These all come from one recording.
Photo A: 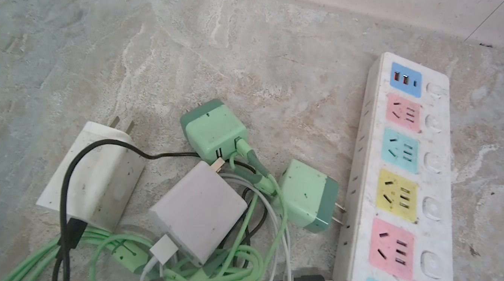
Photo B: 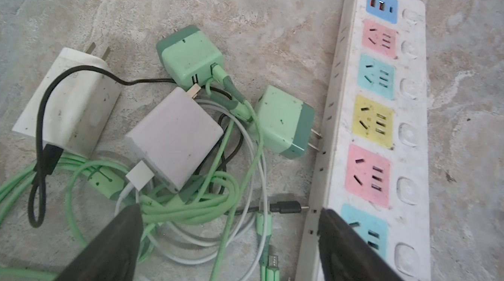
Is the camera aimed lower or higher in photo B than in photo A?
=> lower
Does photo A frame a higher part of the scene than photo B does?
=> yes
